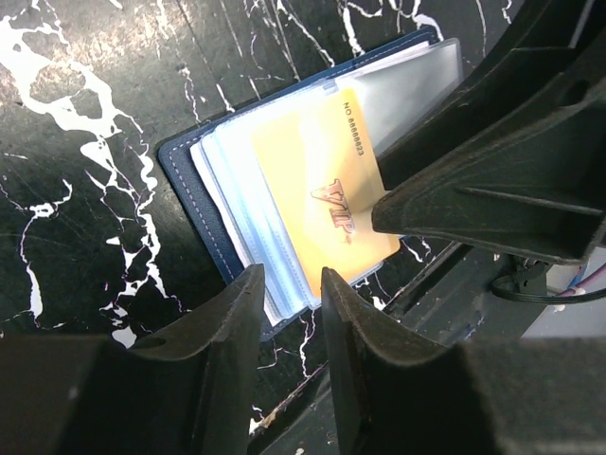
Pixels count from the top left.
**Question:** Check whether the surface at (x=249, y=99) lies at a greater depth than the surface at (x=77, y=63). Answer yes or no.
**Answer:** Yes.

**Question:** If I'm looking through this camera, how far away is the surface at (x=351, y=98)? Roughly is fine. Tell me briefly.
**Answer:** Estimated at 17 cm.

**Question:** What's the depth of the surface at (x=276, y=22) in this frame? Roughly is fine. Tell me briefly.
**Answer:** Roughly 16 cm.

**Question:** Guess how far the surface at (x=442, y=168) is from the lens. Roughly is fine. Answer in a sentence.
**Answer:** It's roughly 14 cm from the lens.

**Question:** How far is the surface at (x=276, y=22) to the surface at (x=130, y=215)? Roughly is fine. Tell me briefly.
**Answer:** 10 cm or so.

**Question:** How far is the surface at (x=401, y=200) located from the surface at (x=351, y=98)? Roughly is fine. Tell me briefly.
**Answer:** About 5 cm.

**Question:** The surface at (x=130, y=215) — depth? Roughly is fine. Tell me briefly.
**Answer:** Roughly 14 cm.

